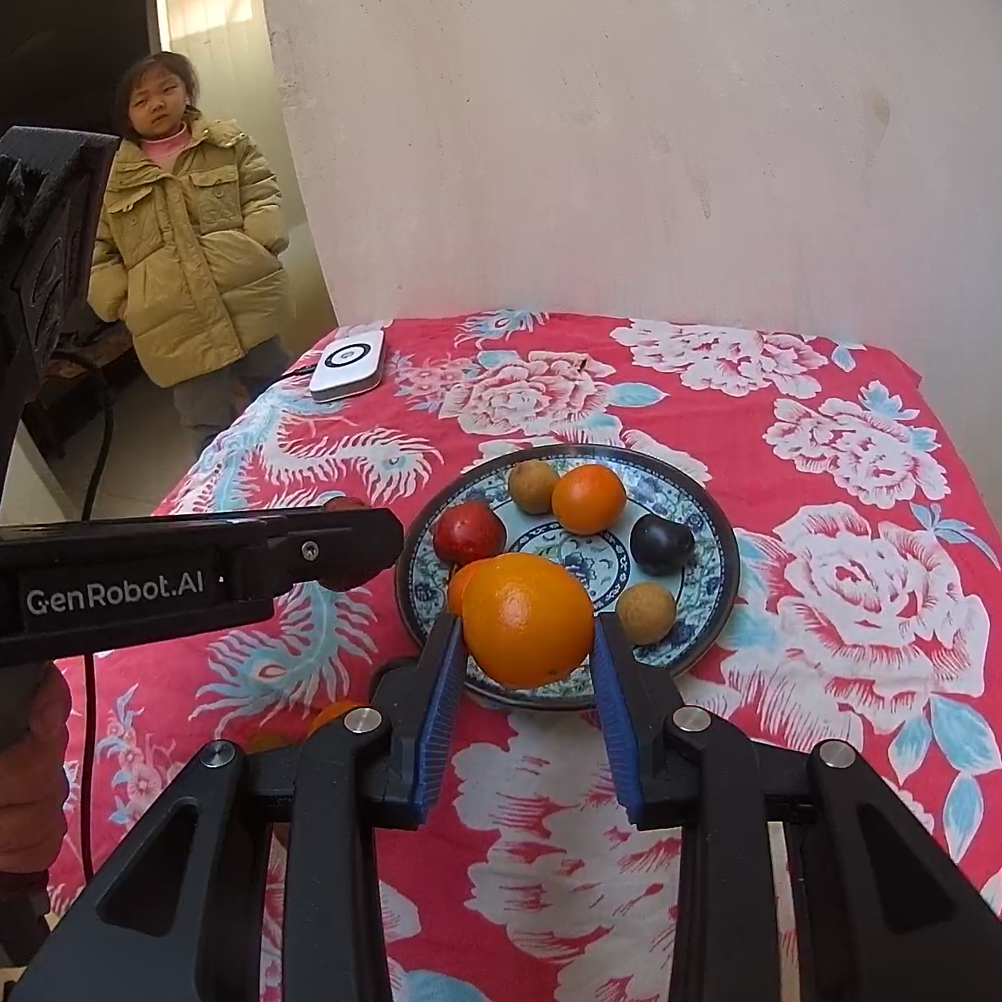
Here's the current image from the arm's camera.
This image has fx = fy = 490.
Q1. Someone ordered these by distance from the lens, farthest first: the yellow coat at (190,243), then the orange at (527,614). Is that wrong or correct?
A1. Correct

Q2. Someone says the orange at (527,614) is nearer to the camera than the yellow coat at (190,243). Are they right?
A2. Yes

Q3. From the camera's view, which side of the orange at (527,614) faces away from the yellow coat at (190,243), right or left, so a sideways reach there won't hit the yellow coat at (190,243)?
A3. Right

Q4. If one person said the yellow coat at (190,243) is left of the orange at (527,614) and another said the orange at (527,614) is left of the yellow coat at (190,243), which claim would be wrong, the first claim or the second claim?
A4. The second claim

